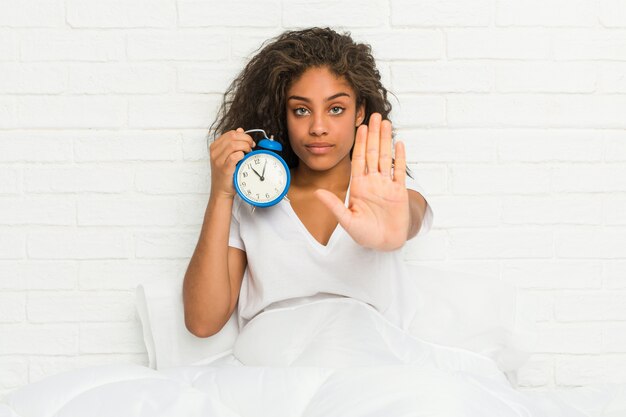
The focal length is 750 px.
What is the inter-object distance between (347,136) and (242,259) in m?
0.40

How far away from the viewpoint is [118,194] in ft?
6.51

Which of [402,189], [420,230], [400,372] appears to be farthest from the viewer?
[420,230]

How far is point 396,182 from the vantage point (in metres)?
1.51

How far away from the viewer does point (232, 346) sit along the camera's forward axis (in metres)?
1.91

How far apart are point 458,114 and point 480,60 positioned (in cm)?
15

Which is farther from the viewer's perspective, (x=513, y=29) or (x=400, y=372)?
(x=513, y=29)

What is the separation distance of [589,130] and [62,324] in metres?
1.49

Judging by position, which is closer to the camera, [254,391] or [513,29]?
[254,391]

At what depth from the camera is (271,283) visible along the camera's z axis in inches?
69.6

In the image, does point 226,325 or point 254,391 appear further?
point 226,325

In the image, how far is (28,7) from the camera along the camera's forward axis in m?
1.95

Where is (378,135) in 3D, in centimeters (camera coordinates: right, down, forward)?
(13, -15, 155)

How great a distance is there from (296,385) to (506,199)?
3.16 ft

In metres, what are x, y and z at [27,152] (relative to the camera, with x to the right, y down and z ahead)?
(-0.75, -0.15, 1.97)

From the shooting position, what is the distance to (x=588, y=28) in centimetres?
198

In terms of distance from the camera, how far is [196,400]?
4.02 ft

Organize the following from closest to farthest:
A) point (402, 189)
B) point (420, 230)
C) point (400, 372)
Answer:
point (400, 372) → point (402, 189) → point (420, 230)

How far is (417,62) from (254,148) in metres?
0.48

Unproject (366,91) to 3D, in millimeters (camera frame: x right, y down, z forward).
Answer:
(128, -279, 1803)

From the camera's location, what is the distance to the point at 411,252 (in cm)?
201

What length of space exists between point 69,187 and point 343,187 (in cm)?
73

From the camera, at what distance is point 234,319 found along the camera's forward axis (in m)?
1.90
